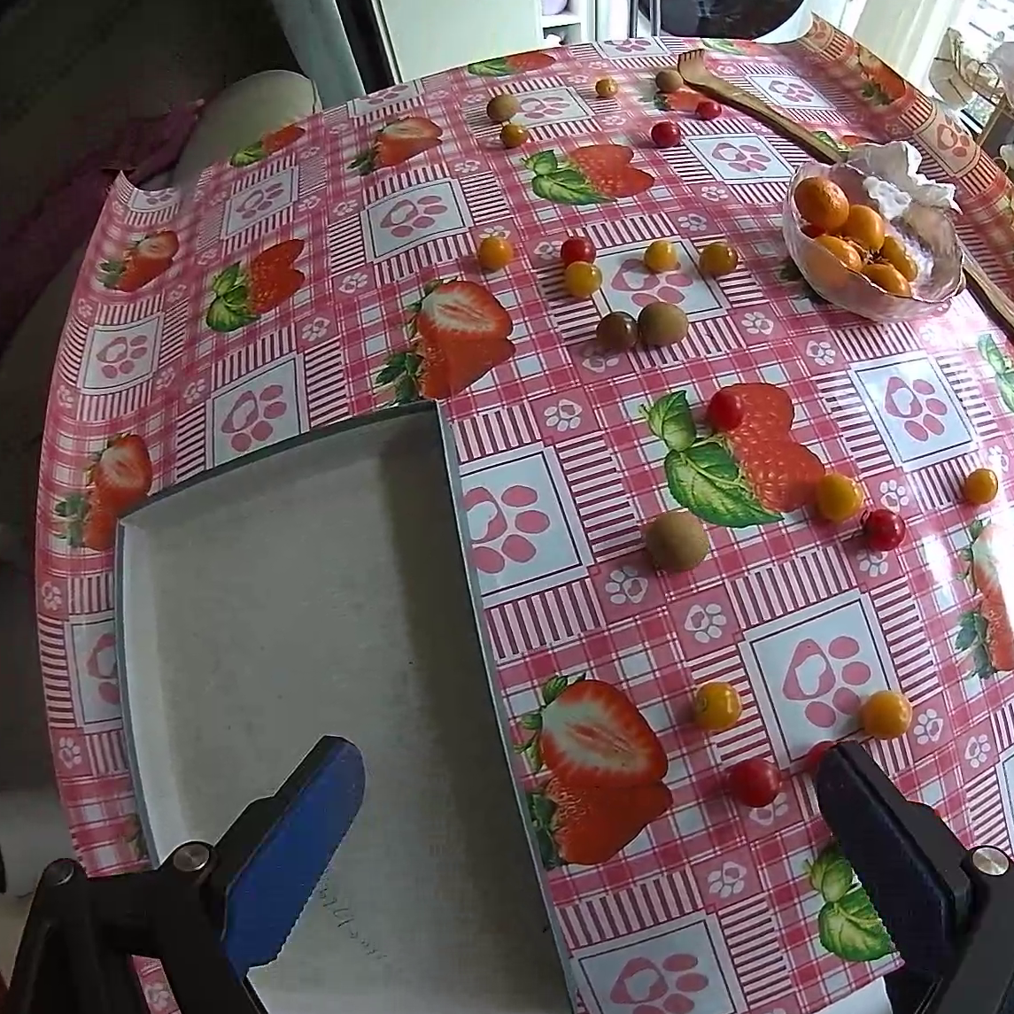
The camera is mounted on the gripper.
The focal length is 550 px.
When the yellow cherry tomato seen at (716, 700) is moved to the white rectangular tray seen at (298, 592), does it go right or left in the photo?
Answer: Left
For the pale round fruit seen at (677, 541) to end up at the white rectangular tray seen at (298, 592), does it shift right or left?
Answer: Left
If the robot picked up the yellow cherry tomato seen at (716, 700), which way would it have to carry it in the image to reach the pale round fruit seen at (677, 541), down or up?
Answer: Up
